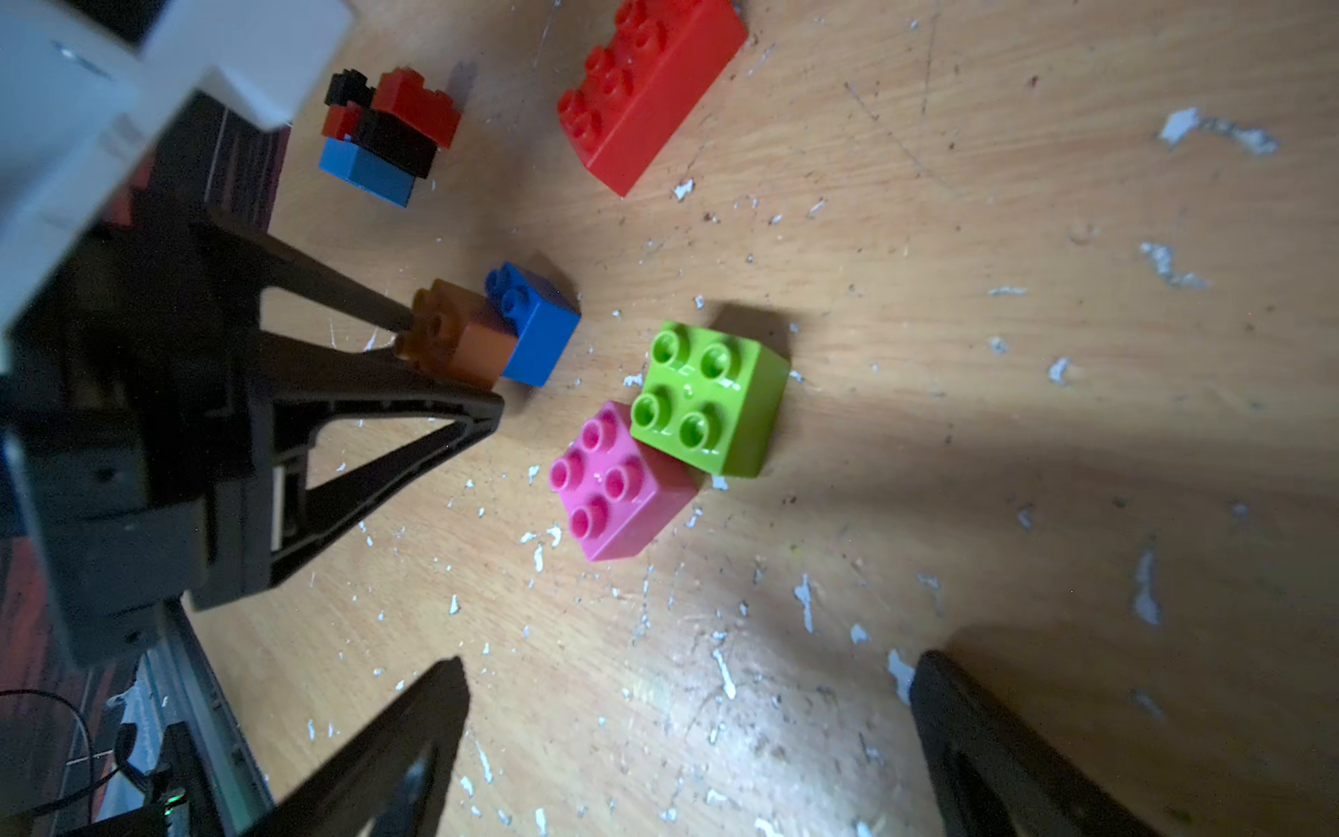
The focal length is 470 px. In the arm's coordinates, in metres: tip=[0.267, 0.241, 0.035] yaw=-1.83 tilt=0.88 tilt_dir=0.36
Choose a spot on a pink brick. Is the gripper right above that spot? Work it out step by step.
Pink brick: at (615, 486)
Where the gripper would land: (746, 650)
Offset right in the image ≈ -0.028 m
Offset up in the image ≈ 0.038 m
Image right, in the arm's axes = (cos(yaw), sin(yaw)) = (cos(-1.83), sin(-1.83)) = (-0.256, -0.967)
Image up, in the arm's axes = (-sin(yaw), cos(yaw)) = (0.967, -0.256)
Move = offset right × image right + offset up × image up = -0.028 × (-0.256, -0.967) + 0.038 × (0.967, -0.256) = (0.044, 0.017) m
New position = tip + move = (0.267, 0.241) + (0.044, 0.017) = (0.311, 0.258) m
Length of the move = √(0.044² + 0.017²) = 0.047 m
Lined up (within 0.02 m)? 0.047 ≥ 0.02, so no
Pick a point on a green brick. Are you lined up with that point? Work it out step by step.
Green brick: at (706, 395)
Where the gripper would land: (746, 650)
Offset right in the image ≈ 0.000 m
Offset up in the image ≈ 0.058 m
Image right, in the arm's axes = (cos(yaw), sin(yaw)) = (cos(-1.83), sin(-1.83)) = (-0.256, -0.967)
Image up, in the arm's axes = (-sin(yaw), cos(yaw)) = (0.967, -0.256)
Move = offset right × image right + offset up × image up = 0.000 × (-0.256, -0.967) + 0.058 × (0.967, -0.256) = (0.056, -0.015) m
New position = tip + move = (0.267, 0.241) + (0.056, -0.015) = (0.323, 0.226) m
Length of the move = √(0.056² + (-0.015)²) = 0.058 m
Lined up (within 0.02 m)? 0.058 ≥ 0.02, so no
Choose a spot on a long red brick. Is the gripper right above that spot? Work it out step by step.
Long red brick: at (648, 87)
Where the gripper would land: (746, 650)
Offset right in the image ≈ -0.021 m
Offset up in the image ≈ 0.155 m
Image right, in the arm's axes = (cos(yaw), sin(yaw)) = (cos(-1.83), sin(-1.83)) = (-0.256, -0.967)
Image up, in the arm's axes = (-sin(yaw), cos(yaw)) = (0.967, -0.256)
Move = offset right × image right + offset up × image up = -0.021 × (-0.256, -0.967) + 0.155 × (0.967, -0.256) = (0.155, -0.019) m
New position = tip + move = (0.267, 0.241) + (0.155, -0.019) = (0.422, 0.222) m
Length of the move = √(0.155² + (-0.019)²) = 0.156 m
Lined up (within 0.02 m)? 0.156 ≥ 0.02, so no
